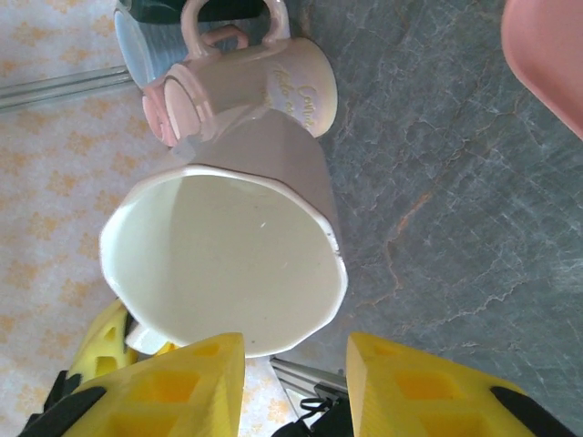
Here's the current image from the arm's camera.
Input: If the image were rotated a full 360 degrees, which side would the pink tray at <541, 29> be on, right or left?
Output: right
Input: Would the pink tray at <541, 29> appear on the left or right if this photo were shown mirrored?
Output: left
